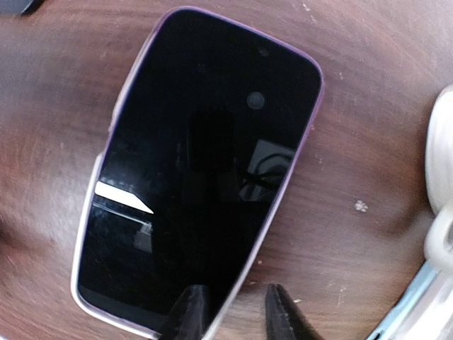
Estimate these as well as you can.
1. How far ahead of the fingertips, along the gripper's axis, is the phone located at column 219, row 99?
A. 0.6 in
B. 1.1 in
B
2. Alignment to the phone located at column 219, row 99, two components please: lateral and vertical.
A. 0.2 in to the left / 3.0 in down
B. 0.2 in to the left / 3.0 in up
B
